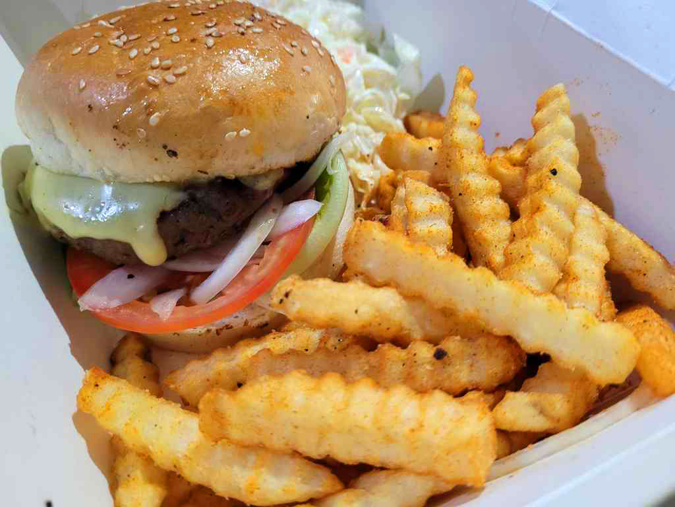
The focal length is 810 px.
Operator: What is the maximum extent of the french fry at (357,424) (mm)?
Robot: I make the french fry at (357,424) about 66 mm.
Operator: Camera-to-sliced red onion at (240,252) range (mm)?
Robot: Approximately 232 mm.
Operator: To pick up the french fry at (357,424), how wide is it across (mm)?
Robot: Around 19 mm, I'd say.
Operator: Identify the one closer to the camera: the tomato slice or the french fry at (357,424).
Robot: The french fry, by the look of it.
